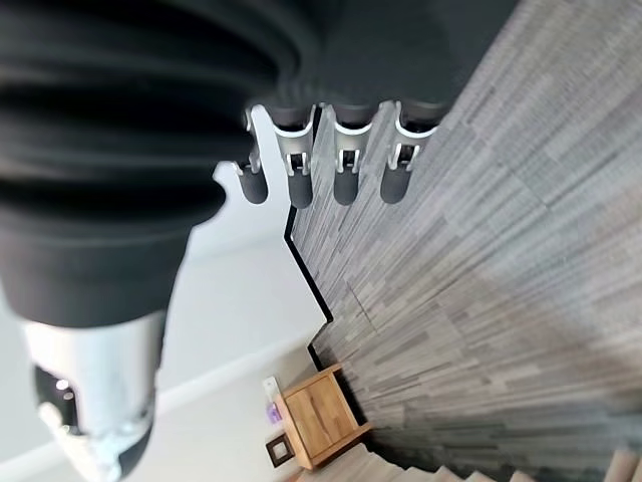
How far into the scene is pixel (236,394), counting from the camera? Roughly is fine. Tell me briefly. I'd say 1.8 m.
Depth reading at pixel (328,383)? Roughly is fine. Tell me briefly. It's 1.7 m away.
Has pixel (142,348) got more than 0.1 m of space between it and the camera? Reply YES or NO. YES
